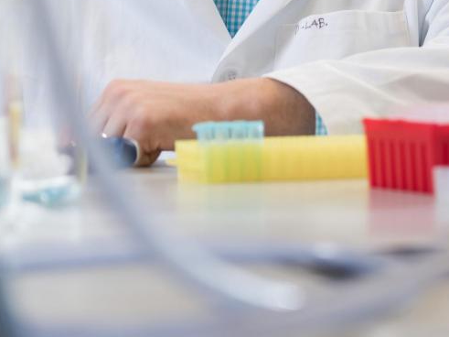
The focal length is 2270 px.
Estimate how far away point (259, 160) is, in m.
1.45
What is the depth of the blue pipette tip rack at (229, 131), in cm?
148.3
